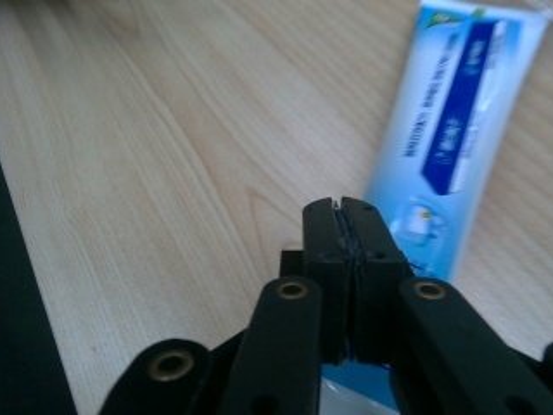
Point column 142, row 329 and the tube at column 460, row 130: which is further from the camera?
point column 142, row 329
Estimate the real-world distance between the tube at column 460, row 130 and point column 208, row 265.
11.0 centimeters
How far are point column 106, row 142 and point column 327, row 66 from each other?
12.1 centimeters
